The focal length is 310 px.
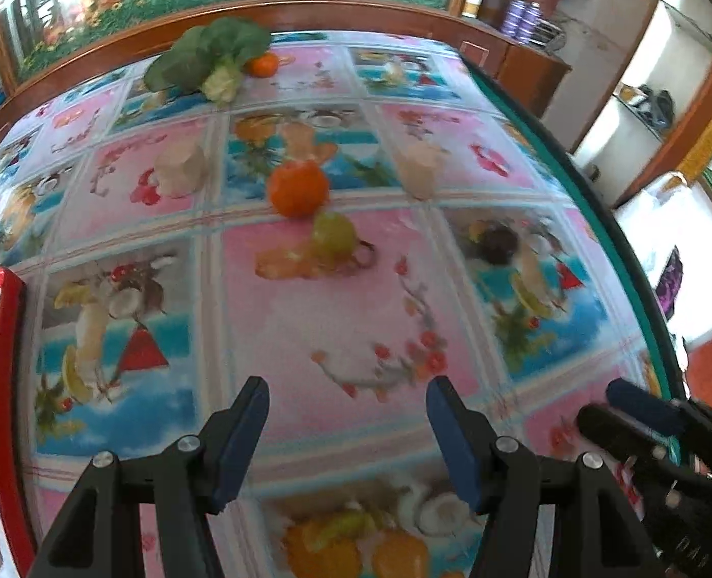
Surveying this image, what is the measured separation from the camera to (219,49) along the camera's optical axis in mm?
217

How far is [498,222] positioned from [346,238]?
12.5cm

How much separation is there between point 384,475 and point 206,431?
0.087m

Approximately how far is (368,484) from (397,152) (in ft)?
0.758

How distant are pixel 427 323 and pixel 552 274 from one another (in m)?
0.116

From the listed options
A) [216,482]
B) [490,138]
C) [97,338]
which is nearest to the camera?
[216,482]

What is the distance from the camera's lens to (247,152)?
0.214 m

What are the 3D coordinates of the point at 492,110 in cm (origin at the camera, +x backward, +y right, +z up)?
(-32.0, 17.2, 22.5)

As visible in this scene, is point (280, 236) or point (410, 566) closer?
point (410, 566)

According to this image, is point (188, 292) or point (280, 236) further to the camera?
point (280, 236)

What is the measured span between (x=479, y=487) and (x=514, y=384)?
0.110 meters

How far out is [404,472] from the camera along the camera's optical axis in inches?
5.01

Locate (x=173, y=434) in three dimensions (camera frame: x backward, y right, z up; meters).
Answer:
(-0.119, -0.087, -0.069)

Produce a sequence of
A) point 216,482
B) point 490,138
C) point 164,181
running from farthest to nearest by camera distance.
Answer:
1. point 490,138
2. point 164,181
3. point 216,482

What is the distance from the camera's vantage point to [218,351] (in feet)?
0.467

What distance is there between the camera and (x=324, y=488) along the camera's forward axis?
119mm

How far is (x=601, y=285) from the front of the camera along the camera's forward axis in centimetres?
20.6

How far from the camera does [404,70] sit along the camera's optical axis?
327 mm

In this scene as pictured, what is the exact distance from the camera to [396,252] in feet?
0.608

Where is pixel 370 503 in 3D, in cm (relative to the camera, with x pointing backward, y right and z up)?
(-11.8, 0.7, -9.7)

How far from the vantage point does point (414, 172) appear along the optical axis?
19.8 cm

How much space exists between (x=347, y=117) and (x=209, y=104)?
140 mm
